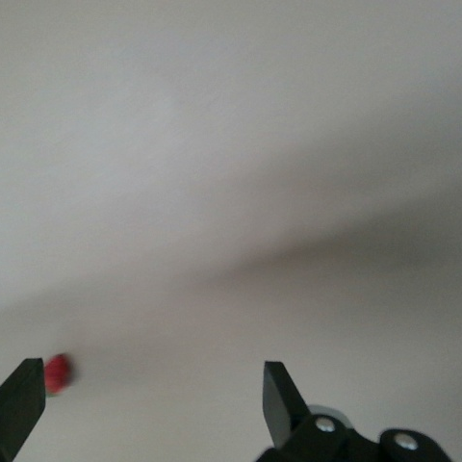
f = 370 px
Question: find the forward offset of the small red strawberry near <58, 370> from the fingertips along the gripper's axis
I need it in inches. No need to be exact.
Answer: 8 inches

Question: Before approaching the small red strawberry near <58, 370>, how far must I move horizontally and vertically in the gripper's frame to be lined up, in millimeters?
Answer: 111 millimeters left; 101 millimeters down

